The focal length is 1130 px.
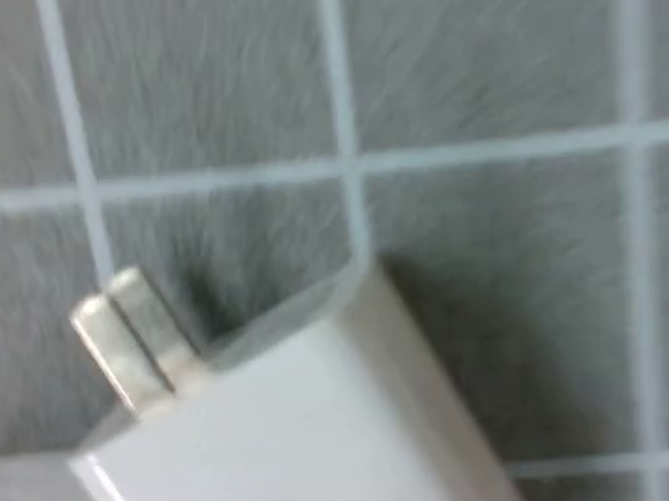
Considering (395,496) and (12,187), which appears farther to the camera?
(12,187)

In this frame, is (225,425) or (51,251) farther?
(51,251)

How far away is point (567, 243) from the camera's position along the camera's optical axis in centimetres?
16.4

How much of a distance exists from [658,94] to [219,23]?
6.3cm

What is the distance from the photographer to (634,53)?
0.501 ft

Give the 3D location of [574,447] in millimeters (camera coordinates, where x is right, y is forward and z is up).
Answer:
(37, 173, -30)

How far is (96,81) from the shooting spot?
0.17 metres

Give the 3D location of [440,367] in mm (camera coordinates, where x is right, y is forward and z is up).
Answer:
(16, 168, -17)

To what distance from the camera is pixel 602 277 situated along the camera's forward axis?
0.539ft

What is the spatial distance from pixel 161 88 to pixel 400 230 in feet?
0.13

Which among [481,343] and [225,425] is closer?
[225,425]

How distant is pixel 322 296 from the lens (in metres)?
0.16

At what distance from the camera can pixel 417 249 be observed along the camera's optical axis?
0.17 metres

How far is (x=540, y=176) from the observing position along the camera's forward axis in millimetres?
161

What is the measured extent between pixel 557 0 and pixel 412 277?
0.150 feet

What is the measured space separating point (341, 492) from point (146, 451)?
1.05 inches

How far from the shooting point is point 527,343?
170 millimetres

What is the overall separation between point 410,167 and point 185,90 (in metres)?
0.04

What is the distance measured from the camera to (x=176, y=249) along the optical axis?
6.93 inches

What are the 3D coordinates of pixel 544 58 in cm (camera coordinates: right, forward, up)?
(2.9, 15.5, 2.6)

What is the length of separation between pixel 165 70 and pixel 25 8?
0.073 ft
